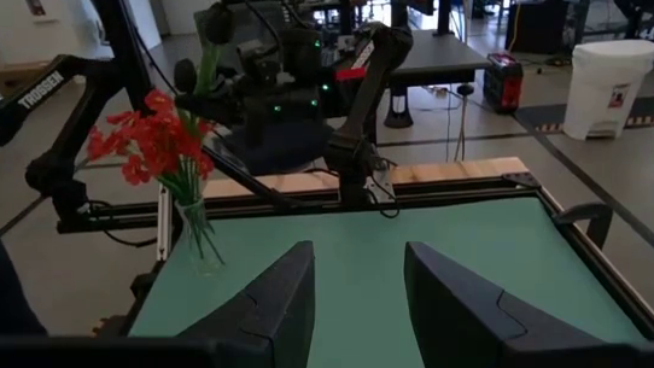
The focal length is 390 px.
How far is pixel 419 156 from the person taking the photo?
2794 millimetres

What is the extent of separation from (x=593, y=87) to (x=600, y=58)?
192 millimetres

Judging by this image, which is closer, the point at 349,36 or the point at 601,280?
the point at 601,280

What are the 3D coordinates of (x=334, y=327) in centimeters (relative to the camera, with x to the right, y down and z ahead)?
(1.1, 20.6, 55.9)

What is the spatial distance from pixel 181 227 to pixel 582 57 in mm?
2840

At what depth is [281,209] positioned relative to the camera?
80.7 centimetres

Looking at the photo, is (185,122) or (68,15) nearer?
(185,122)

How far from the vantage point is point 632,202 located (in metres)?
2.117

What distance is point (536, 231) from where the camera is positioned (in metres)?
0.691

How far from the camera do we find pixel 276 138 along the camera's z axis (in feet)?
5.761

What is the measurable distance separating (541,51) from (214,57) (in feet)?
16.812

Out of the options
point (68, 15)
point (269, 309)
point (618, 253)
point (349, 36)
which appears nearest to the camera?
point (269, 309)

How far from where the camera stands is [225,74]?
54.6 centimetres

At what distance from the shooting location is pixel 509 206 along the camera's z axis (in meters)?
0.757

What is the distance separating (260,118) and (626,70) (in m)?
2.875

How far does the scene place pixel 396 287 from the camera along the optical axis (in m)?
0.613

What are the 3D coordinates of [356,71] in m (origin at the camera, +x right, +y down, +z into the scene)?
(0.053, -0.200, 0.703)

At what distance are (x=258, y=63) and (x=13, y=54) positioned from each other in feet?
19.684

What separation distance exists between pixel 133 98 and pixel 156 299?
0.348 meters

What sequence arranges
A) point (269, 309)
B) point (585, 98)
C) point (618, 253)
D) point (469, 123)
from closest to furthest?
point (269, 309) < point (618, 253) < point (585, 98) < point (469, 123)

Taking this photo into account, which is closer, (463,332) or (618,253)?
(463,332)

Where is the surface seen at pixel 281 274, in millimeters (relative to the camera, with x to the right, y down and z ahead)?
(-10, 19, 82)

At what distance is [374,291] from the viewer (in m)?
0.610
